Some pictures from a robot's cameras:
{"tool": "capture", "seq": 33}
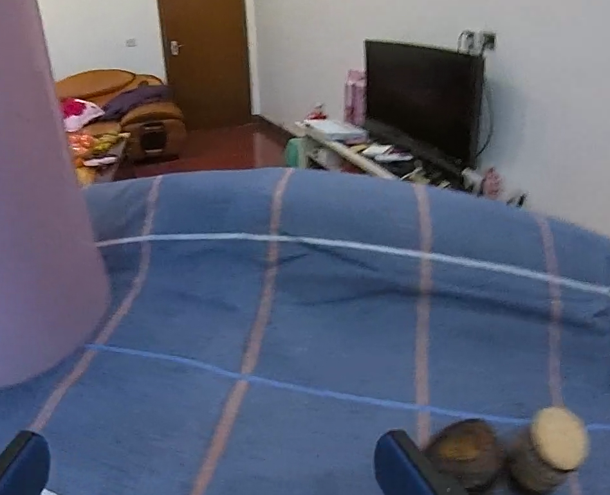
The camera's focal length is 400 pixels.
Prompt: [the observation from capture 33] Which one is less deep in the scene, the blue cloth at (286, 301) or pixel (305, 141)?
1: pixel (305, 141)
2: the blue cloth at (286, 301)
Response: 2: the blue cloth at (286, 301)

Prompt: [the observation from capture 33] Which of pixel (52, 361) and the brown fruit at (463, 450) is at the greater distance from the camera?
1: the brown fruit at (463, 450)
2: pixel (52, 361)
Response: 2: pixel (52, 361)

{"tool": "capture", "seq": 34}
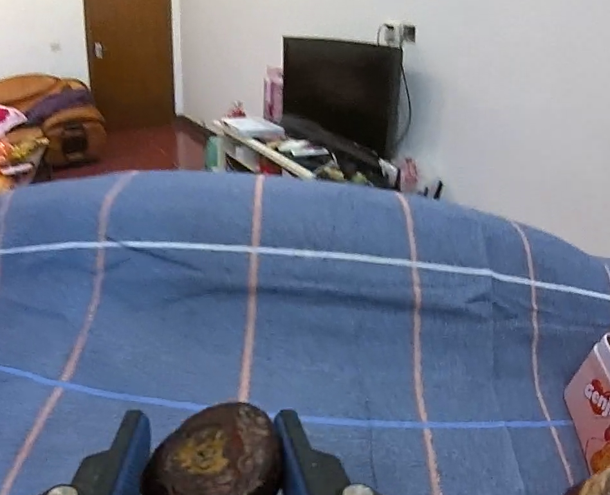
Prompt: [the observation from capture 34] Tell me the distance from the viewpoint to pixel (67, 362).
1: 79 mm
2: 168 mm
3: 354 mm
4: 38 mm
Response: 2: 168 mm

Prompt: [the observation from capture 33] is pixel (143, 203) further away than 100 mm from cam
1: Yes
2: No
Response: 1: Yes

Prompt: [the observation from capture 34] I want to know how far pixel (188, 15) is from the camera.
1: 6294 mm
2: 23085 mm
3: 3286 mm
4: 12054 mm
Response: 3: 3286 mm

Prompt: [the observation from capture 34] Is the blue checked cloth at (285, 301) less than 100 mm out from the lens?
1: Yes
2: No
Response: 2: No

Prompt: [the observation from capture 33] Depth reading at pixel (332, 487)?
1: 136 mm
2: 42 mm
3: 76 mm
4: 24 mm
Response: 1: 136 mm

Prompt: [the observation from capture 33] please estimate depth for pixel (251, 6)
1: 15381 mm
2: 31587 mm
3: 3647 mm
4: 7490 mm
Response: 3: 3647 mm

